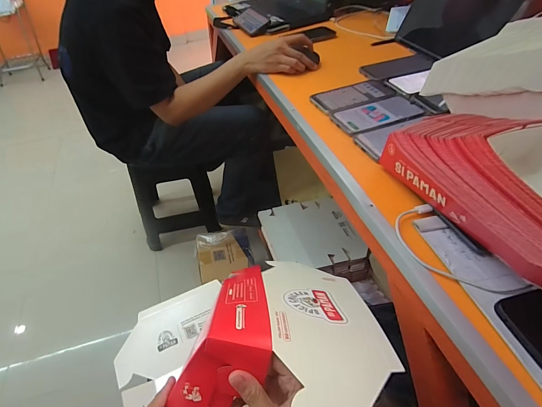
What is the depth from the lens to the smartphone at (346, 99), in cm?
63.0
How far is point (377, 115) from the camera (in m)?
0.573
